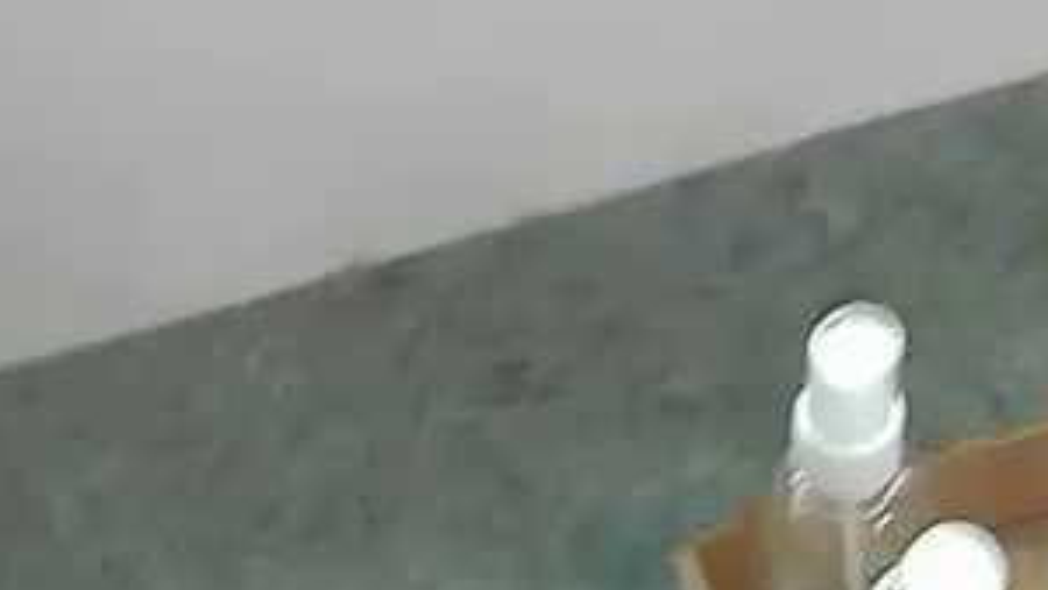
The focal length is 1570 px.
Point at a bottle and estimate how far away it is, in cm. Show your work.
Location: (843, 507)
Endpoints: (780, 471), (910, 471)
Size in pixels = 910 − 780 = 130 px
Real size ≈ 2.8 cm
Distance from the camera = focal length × real size / size in pixels = 1570 × 2.8 / 130 = 33.8 cm
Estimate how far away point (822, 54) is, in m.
0.512
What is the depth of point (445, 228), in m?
0.533
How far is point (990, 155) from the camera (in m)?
0.523
